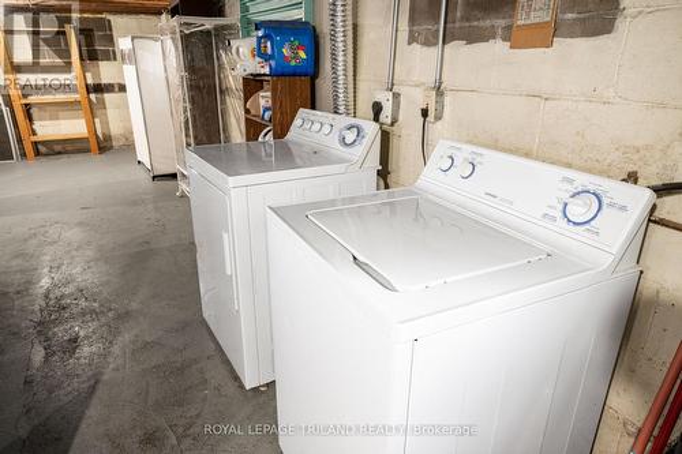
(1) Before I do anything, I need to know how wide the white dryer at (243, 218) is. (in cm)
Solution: Best guess: 72.4 cm.
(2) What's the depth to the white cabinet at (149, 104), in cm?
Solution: 491.1 cm or so.
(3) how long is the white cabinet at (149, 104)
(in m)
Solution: I'd put the white cabinet at (149, 104) at 1.303 m.
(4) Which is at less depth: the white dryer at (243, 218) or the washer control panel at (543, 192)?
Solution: The washer control panel is the nearer one.
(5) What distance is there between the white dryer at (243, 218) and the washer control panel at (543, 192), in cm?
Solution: Around 105.0 cm.
